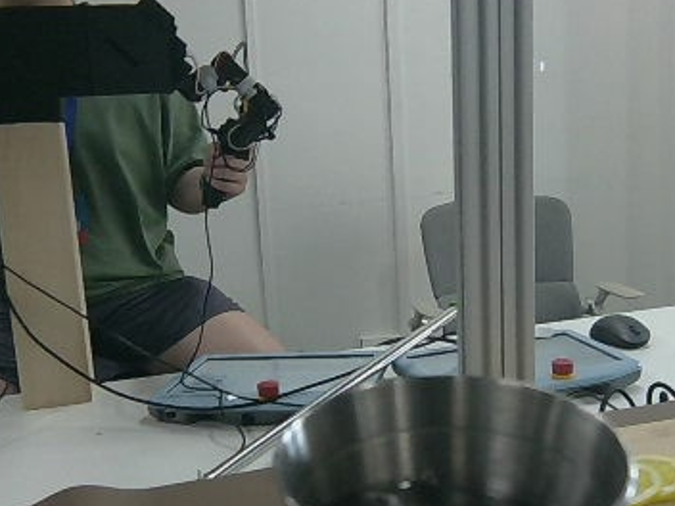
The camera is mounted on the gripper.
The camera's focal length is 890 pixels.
Work out how much farther pixel (152, 359) lies from the camera than pixel (41, 35) does.
Roughly 1.1 ft.

Give the depth of pixel (486, 211) relative to the camera.
Around 2.4 ft.

Give an estimate of the distance between pixel (41, 35) and pixel (58, 160).
I'd say 0.5 ft.

Range to pixel (77, 472)?
About 3.4 ft from the camera.

